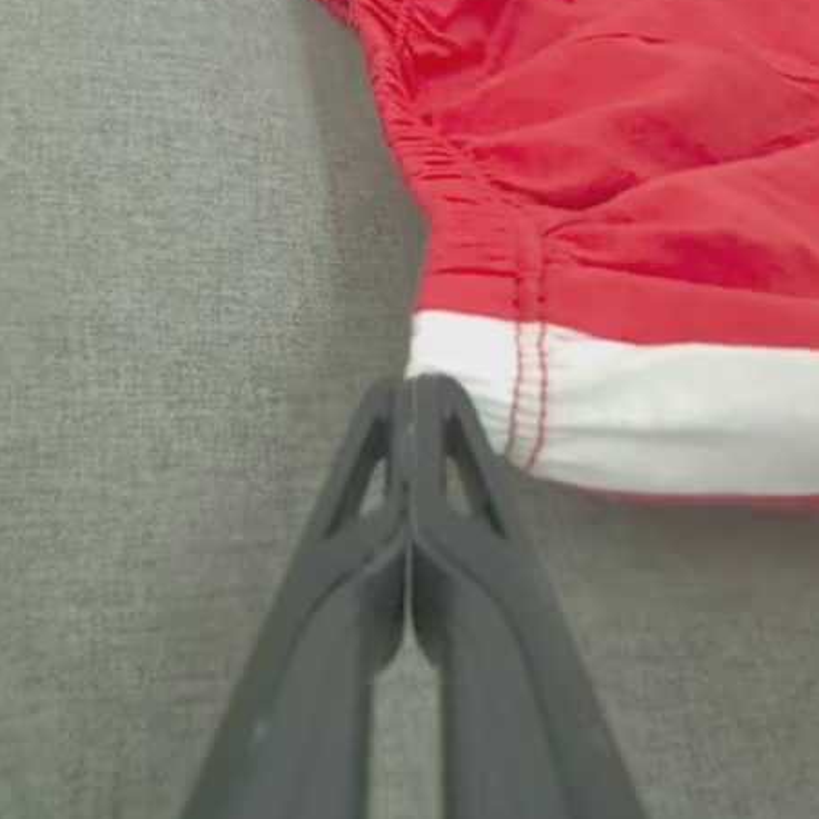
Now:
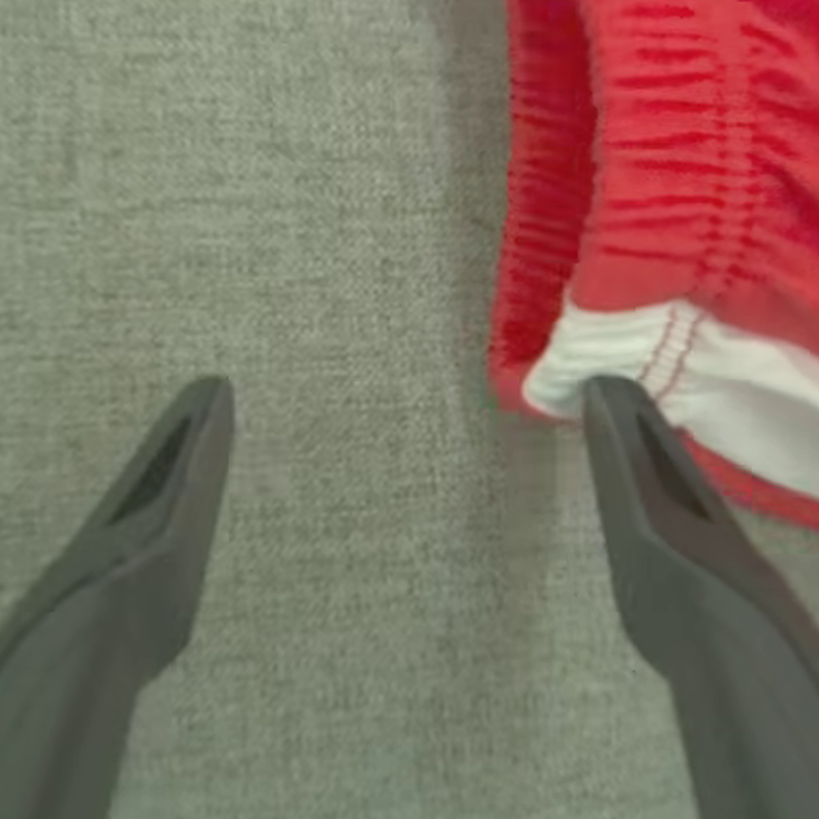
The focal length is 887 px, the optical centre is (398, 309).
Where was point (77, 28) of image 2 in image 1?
[122, 677]
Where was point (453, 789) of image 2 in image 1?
out of view
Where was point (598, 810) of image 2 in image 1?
out of view
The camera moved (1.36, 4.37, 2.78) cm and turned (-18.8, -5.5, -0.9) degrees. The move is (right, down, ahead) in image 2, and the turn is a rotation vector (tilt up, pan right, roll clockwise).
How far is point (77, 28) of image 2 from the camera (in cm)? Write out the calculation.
In image 1: (122, 677)
Lens distortion: small
Corrected for the turn = (122, 677) rotated by (18.8, 5.5, 0.9) degrees = (227, 359)
Shift in y = 359 - 28 = 331 px
Pixels from centre = 359 - 309 = 50 px
Depth = (focal length * move down - pixels from centre * move ahead) / shift = (887 * 4.37 - 50 * 2.78) / 331 = (3876.19 - 139) / 331 = 3737.19 / 331 = 11.3 cm
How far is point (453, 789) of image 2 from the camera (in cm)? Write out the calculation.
In image 1: out of view, so can't triangulate
Estimated depth ~ 10.6 cm
